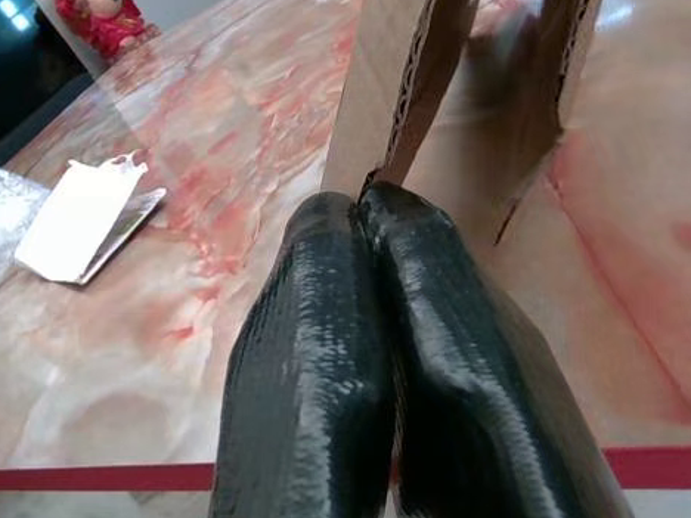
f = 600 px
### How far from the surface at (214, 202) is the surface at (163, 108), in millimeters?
343 mm

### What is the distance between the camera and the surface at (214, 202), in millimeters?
363 mm

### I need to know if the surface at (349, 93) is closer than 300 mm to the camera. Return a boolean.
true

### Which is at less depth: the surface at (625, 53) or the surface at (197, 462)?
the surface at (197, 462)

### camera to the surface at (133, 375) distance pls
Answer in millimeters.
260 mm

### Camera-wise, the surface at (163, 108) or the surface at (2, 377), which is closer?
the surface at (2, 377)

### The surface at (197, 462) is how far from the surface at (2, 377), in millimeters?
186 mm

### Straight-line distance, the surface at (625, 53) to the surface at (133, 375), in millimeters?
262 mm

